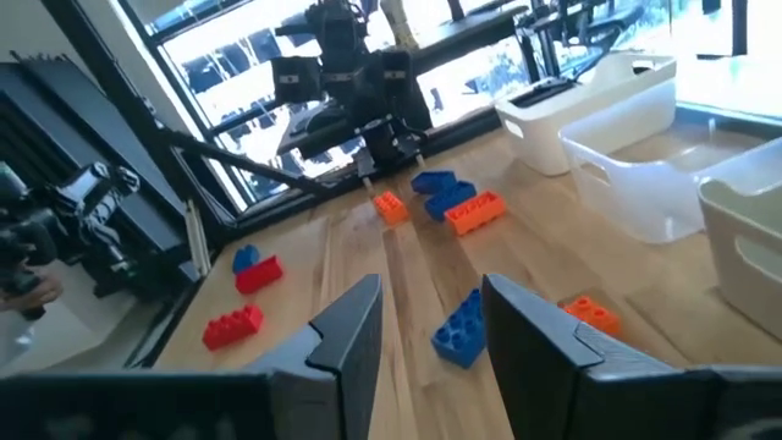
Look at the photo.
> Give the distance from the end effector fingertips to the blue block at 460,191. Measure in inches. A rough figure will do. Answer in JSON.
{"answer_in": 16}
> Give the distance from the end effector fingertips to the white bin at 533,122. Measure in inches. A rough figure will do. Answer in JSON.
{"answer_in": 16}
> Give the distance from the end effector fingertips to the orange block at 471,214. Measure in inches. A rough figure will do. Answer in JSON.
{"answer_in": 14}
